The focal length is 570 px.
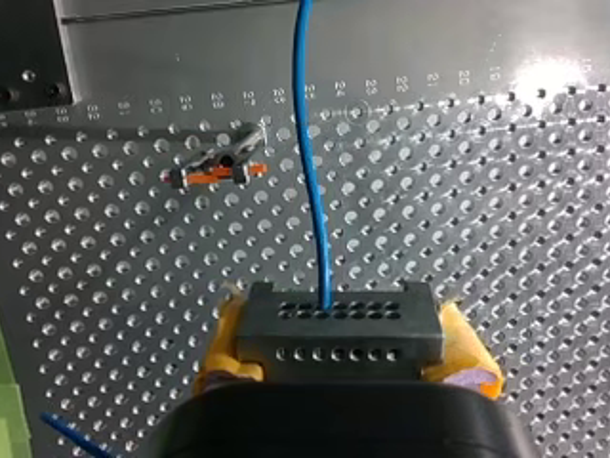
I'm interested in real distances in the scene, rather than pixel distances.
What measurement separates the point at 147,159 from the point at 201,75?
0.215 ft

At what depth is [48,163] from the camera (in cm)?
38.6

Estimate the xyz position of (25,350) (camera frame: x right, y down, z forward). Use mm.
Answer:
(-199, 87, 418)

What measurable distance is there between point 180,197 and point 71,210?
73 millimetres

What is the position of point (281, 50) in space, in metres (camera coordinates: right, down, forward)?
(-0.015, -0.113, 0.368)

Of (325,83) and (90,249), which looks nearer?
(325,83)

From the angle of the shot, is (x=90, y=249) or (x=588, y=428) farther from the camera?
(x=588, y=428)

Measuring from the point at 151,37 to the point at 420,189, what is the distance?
0.198 metres

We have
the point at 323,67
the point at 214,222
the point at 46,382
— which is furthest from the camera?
the point at 46,382

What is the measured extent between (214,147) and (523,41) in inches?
8.28

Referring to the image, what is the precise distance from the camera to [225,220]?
0.394m

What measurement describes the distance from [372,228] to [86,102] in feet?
0.666

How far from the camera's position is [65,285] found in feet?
1.332

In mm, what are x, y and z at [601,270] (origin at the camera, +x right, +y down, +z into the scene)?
(212, 29, 402)

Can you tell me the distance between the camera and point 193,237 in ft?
1.303

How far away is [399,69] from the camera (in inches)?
14.57

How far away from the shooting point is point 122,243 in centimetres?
40.0

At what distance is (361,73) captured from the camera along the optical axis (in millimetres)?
371

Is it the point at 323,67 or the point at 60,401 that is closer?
the point at 323,67

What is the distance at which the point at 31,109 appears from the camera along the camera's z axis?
375 mm

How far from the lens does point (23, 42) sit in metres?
0.365

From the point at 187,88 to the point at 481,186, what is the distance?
0.674 ft

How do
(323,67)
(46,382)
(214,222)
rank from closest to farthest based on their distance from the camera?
1. (323,67)
2. (214,222)
3. (46,382)
